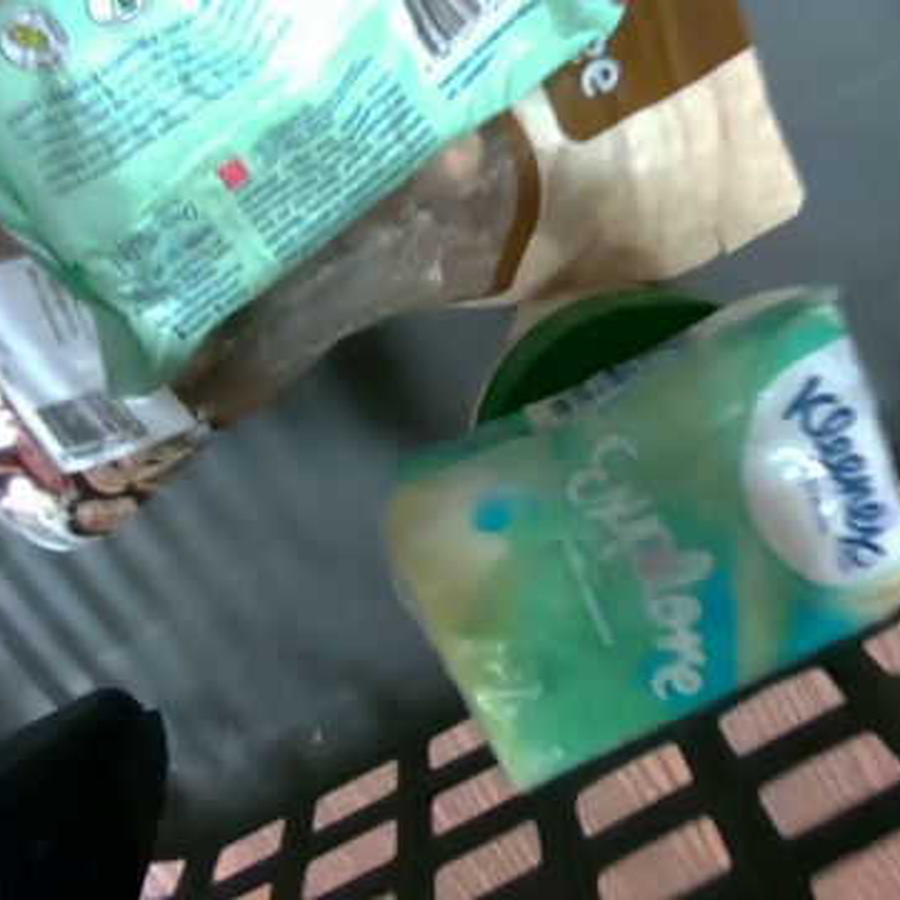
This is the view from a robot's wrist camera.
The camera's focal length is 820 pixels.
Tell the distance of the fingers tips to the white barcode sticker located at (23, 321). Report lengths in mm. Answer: I estimate 152 millimeters.
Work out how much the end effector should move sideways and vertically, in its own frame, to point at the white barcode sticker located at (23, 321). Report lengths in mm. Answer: Move 113 millimeters left and 20 millimeters up.
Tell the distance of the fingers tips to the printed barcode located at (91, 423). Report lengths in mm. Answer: I estimate 143 millimeters.
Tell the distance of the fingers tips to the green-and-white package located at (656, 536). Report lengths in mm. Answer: I estimate 37 millimeters.
